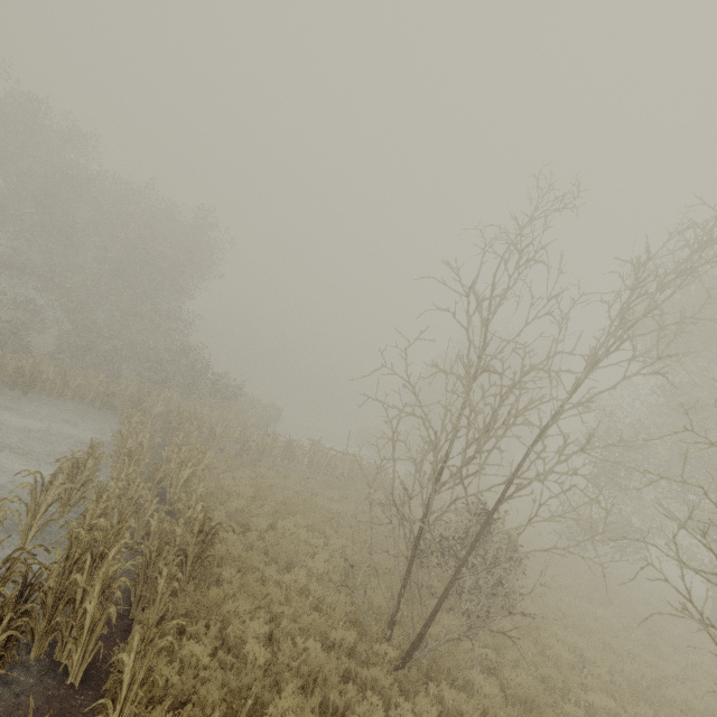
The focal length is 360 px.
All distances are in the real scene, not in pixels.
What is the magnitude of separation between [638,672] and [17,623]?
46.7ft

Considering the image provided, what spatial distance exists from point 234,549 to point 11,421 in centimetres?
1160

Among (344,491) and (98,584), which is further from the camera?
(344,491)

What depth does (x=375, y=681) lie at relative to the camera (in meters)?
6.87

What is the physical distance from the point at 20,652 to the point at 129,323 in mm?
24493

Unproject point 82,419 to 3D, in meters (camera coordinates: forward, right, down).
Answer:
(16.80, -12.94, 2.86)

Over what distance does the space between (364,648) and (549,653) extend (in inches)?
219

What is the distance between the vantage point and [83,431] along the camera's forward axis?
50.0ft

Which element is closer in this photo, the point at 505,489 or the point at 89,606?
the point at 89,606

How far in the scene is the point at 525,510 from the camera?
30.4m

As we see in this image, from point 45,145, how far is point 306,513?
107 feet

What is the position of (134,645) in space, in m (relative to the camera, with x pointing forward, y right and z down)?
(4.52, -2.82, 3.63)

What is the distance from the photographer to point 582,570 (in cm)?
1802

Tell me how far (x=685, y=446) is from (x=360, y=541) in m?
14.1

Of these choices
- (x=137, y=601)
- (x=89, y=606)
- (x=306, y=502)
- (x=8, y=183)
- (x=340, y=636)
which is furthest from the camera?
(x=8, y=183)

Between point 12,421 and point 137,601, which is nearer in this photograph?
point 137,601

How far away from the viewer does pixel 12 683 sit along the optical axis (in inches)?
190

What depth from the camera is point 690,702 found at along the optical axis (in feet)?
29.7

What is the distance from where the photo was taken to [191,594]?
6801 millimetres

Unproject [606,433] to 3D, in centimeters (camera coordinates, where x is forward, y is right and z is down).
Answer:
(1780, 1232, 370)

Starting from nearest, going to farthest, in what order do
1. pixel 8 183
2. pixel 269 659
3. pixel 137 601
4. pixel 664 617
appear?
pixel 269 659
pixel 137 601
pixel 664 617
pixel 8 183

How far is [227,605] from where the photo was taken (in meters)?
6.73

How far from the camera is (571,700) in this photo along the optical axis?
7.75 metres
